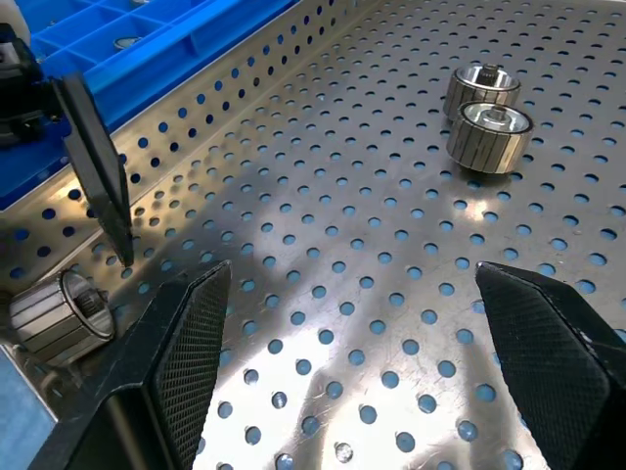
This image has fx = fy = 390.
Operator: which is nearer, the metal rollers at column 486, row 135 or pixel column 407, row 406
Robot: pixel column 407, row 406
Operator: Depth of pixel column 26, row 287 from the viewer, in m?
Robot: 0.19 m
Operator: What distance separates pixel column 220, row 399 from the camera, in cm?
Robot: 15 cm
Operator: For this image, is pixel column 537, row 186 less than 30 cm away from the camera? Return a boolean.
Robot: true
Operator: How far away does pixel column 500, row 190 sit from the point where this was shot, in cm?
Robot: 19 cm
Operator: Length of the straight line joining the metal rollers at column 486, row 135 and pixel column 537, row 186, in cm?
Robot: 4 cm
